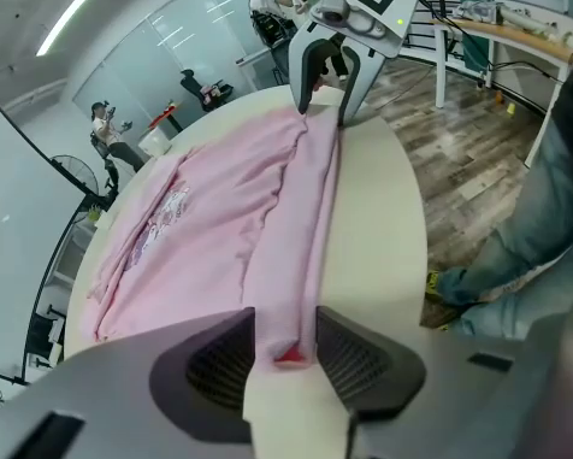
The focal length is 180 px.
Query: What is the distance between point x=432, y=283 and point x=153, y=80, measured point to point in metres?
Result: approx. 4.465 metres
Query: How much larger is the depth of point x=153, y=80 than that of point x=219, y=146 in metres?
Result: approx. 1.907 metres
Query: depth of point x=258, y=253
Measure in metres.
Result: approx. 0.156 metres
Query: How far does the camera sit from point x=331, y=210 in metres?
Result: approx. 0.154 metres
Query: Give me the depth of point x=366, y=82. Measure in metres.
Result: approx. 0.155 metres
